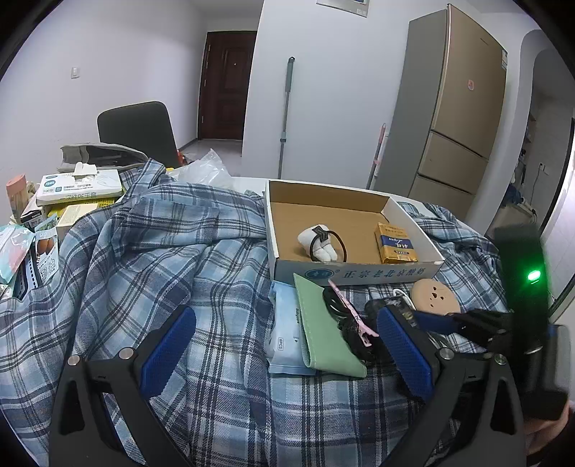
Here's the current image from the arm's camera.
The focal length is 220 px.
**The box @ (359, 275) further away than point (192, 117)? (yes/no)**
No.

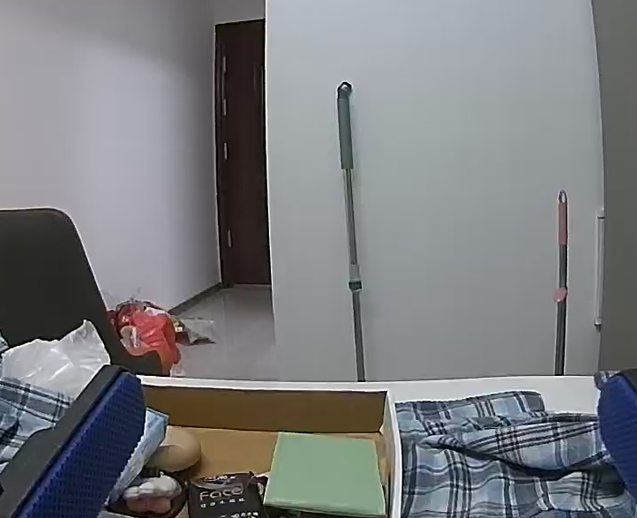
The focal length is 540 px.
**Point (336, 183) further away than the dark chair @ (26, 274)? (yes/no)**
Yes.

